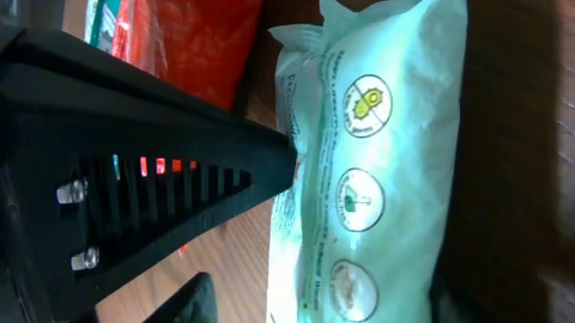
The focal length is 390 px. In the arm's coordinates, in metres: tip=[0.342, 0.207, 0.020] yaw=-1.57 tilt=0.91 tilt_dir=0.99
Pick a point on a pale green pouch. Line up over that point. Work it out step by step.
Pale green pouch: pixel (370, 68)
Where the gripper would land: (316, 297)
Error right in the picture ≈ 0.018 m
Error up in the picture ≈ 0.054 m
Picture right, in the arm's axes = (cos(yaw), sin(yaw)) = (cos(-1.57), sin(-1.57)) = (0.001, -1.000)
Picture up, in the arm's axes = (-sin(yaw), cos(yaw)) = (1.000, 0.001)
Move = error right × picture right + error up × picture up = 0.018 × (0.001, -1.000) + 0.054 × (1.000, 0.001) = (0.054, -0.018) m
New position = tip + move = (0.342, 0.207) + (0.054, -0.018) = (0.396, 0.189) m
Distance to move = √(0.054² + (-0.018)²) = 0.057 m
Lined up before the move (within 0.02 m)? 0.057 ≥ 0.02, so no
